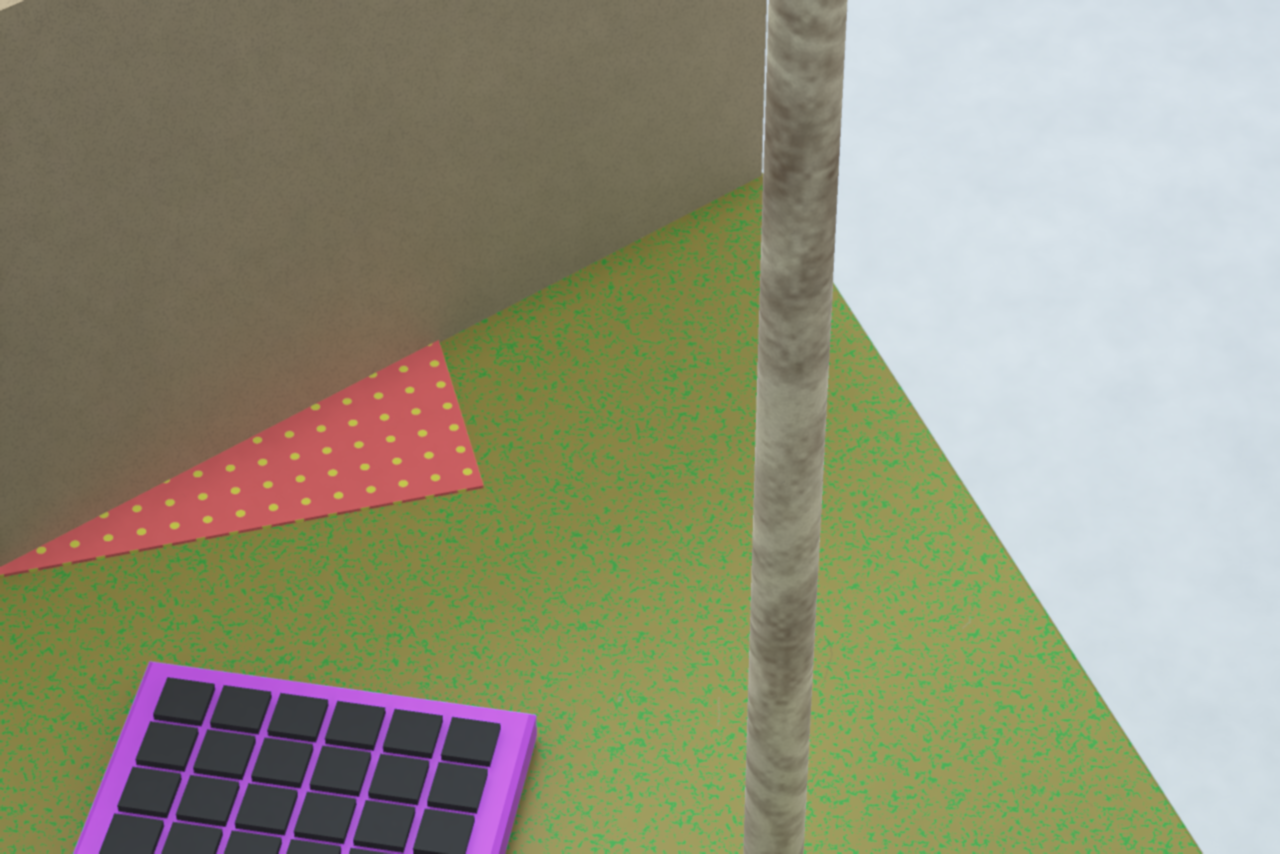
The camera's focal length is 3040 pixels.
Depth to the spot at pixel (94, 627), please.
~102.7 centimetres

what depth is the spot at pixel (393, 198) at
~106.6 centimetres

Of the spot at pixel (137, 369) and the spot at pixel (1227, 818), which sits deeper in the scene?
the spot at pixel (1227, 818)

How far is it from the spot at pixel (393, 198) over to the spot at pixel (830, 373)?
~17.4 centimetres

